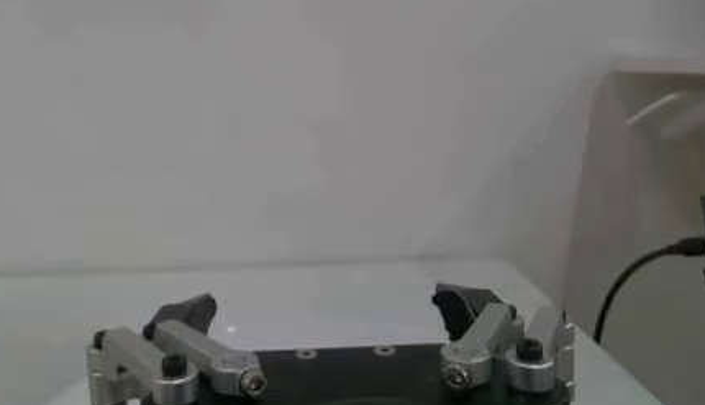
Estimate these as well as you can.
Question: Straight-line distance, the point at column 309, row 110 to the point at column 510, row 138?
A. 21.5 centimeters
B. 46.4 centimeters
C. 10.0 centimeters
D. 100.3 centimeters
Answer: A

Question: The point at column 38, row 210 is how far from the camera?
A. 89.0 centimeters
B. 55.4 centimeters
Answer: B

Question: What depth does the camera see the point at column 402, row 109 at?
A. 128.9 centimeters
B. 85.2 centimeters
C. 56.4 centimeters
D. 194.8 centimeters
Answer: C

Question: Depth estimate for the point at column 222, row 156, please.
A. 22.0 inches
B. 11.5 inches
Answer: A

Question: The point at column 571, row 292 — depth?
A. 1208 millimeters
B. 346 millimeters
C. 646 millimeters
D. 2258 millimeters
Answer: C

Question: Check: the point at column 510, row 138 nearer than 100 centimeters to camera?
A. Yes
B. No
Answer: A

